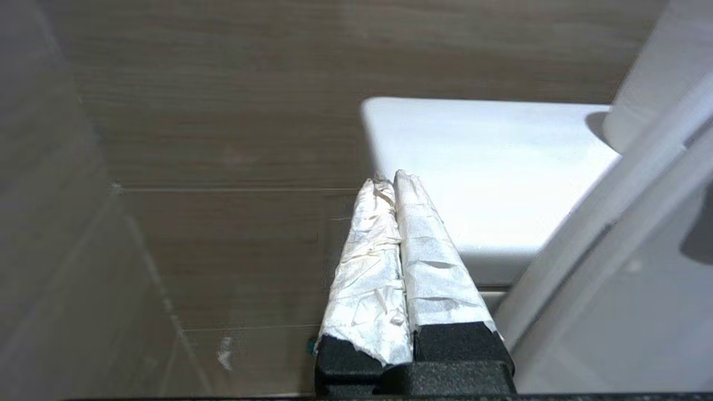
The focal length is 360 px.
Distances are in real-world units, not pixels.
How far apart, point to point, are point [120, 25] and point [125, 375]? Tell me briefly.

Around 43.0 cm, point to point.

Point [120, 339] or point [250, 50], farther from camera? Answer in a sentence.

It would be point [120, 339].

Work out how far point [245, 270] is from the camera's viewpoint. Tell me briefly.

Close to 52.5 cm.

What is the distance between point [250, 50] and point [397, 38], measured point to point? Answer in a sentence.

It comes to 13.8 cm.

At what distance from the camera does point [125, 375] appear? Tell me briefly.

Around 47.4 cm.

